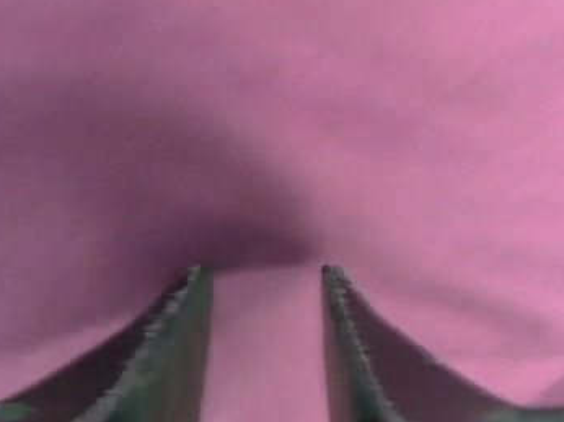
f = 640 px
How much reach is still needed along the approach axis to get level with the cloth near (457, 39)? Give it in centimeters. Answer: 3.9 centimeters
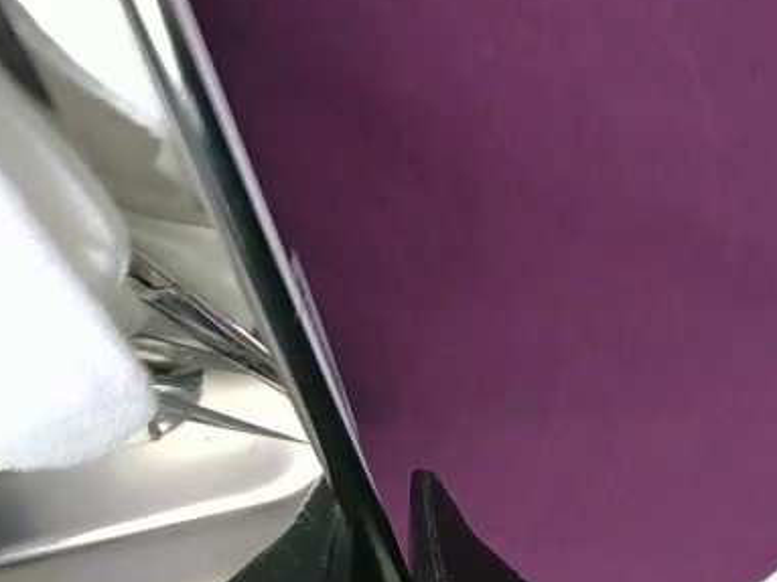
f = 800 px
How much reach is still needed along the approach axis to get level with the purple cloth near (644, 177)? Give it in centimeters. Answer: 2.6 centimeters
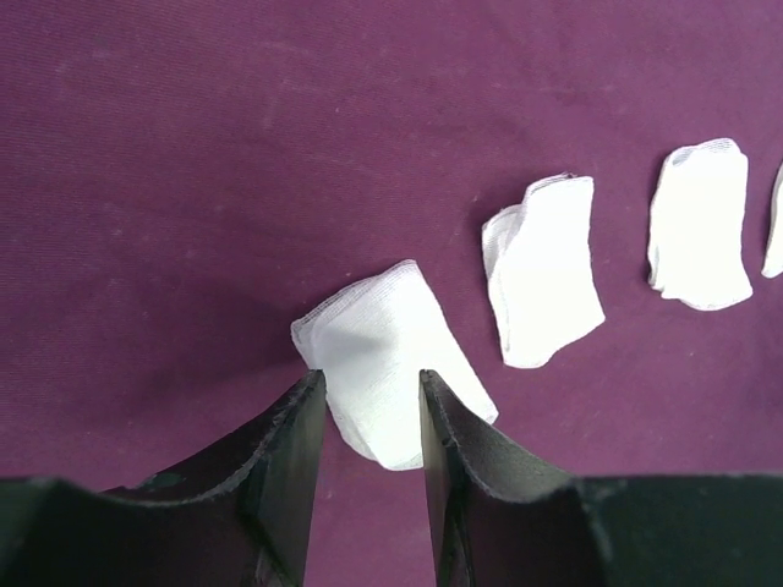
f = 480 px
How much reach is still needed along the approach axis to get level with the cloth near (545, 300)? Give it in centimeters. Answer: 4.1 centimeters
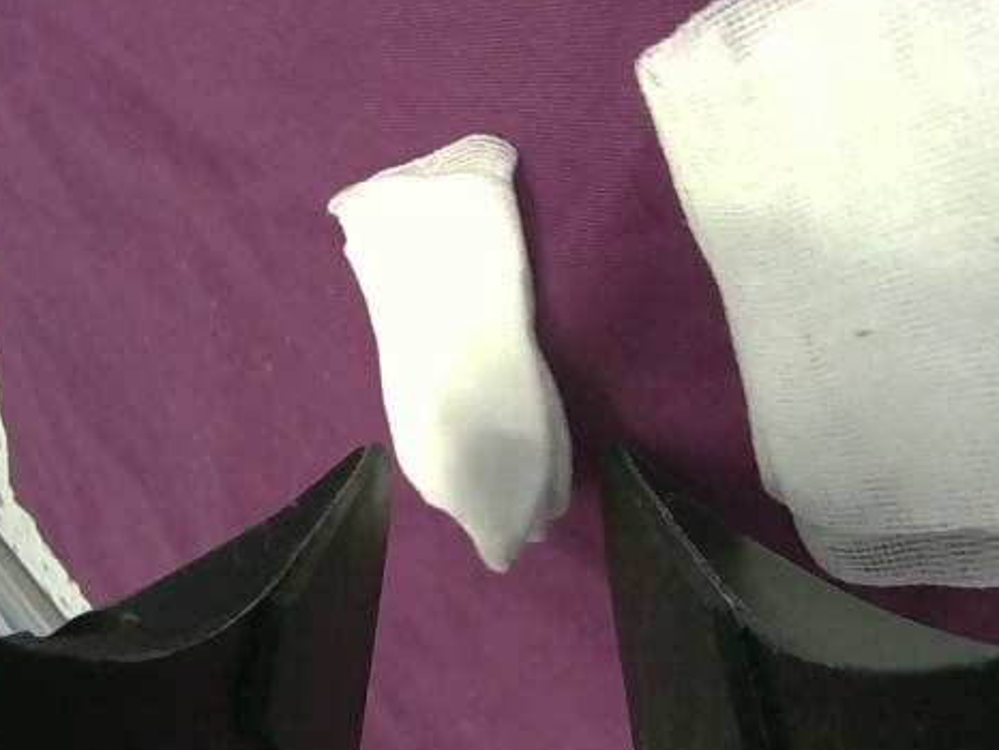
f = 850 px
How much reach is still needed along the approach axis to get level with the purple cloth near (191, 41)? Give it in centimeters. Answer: 10.3 centimeters
